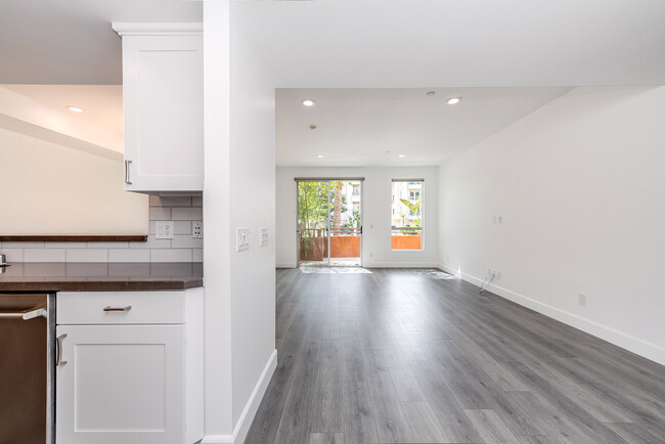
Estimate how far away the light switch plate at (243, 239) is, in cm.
142.7
